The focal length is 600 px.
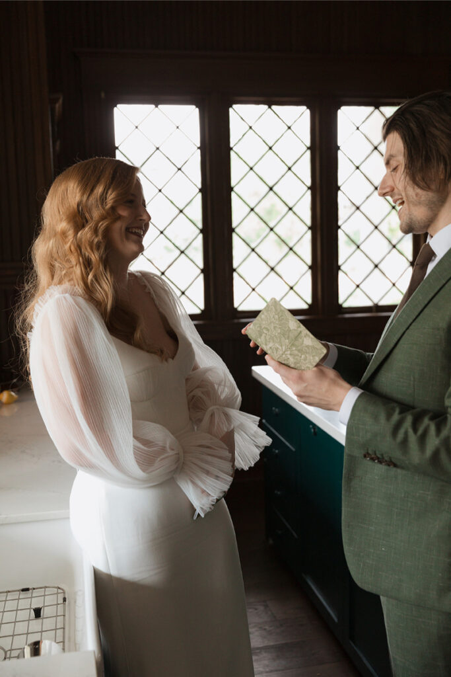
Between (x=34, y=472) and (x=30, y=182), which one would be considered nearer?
(x=34, y=472)

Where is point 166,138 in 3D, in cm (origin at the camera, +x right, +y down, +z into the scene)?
(-39, -132, 396)

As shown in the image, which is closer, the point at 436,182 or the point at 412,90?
the point at 436,182

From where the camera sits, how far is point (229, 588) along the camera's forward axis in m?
1.57

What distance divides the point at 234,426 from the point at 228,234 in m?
2.50

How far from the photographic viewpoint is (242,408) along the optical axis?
165 inches

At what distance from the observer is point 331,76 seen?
4.00 meters

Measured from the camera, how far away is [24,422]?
8.13 ft

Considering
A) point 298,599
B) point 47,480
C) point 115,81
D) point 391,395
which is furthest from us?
point 115,81

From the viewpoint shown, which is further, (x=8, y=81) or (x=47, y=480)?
(x=8, y=81)

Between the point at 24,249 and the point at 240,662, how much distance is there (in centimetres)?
225

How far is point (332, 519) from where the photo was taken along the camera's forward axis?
92.6 inches

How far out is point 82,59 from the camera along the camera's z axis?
12.1 ft

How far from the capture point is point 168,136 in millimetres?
3963

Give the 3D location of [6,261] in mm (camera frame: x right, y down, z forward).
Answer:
(-1118, -393, 3068)

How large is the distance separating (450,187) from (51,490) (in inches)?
51.5

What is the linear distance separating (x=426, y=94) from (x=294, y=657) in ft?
6.87

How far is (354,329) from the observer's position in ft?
13.9

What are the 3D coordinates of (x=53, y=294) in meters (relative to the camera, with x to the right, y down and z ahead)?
(-0.40, -0.10, 1.42)

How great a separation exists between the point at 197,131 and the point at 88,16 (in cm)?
93

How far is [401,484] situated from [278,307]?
1.67 ft

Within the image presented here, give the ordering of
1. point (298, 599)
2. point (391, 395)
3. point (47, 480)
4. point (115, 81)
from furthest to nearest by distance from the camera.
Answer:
point (115, 81)
point (298, 599)
point (47, 480)
point (391, 395)

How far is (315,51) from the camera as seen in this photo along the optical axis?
398 cm
